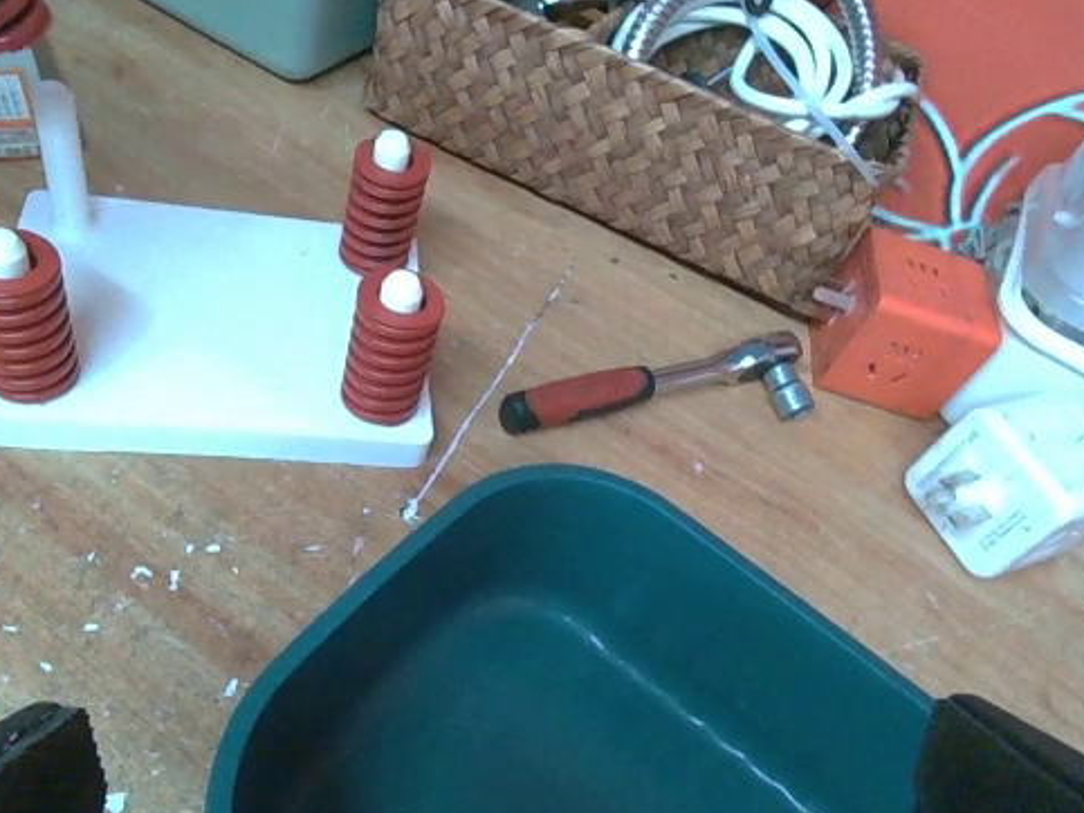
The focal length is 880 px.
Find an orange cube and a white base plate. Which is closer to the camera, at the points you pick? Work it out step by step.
Orange cube: at (919, 331), depth: about 38.1 cm
White base plate: at (209, 311), depth: about 33.5 cm
Comparison: 33.5 < 38.1
Closer: white base plate
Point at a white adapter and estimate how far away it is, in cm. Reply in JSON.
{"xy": [1029, 472], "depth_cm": 33.5}
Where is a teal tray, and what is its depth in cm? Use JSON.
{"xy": [568, 748], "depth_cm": 27.4}
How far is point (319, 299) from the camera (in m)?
0.35
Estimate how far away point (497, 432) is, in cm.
35.3
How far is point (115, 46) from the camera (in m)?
0.45
